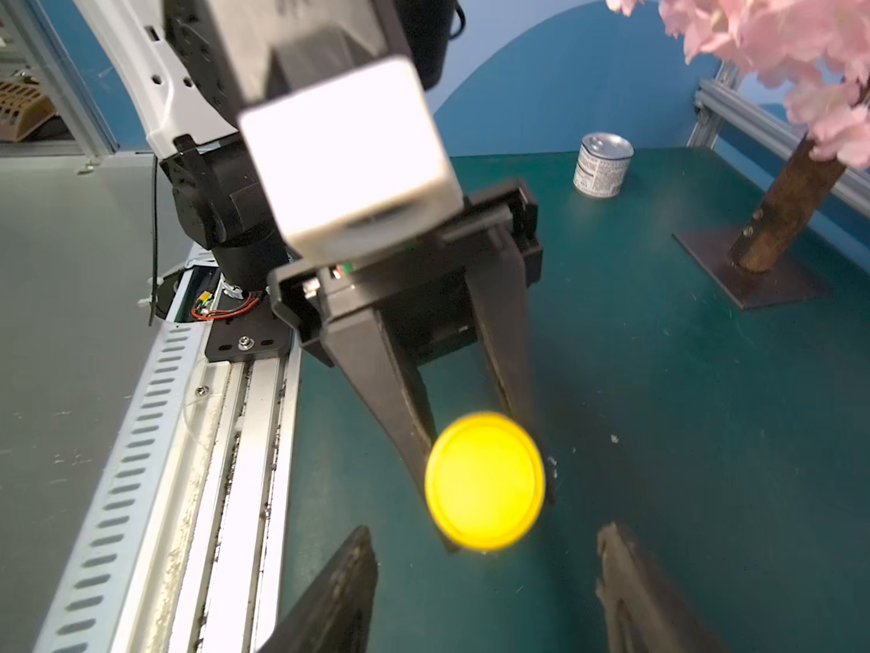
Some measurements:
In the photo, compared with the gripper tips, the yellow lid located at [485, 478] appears higher.
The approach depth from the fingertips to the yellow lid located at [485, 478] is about 0.016 m.
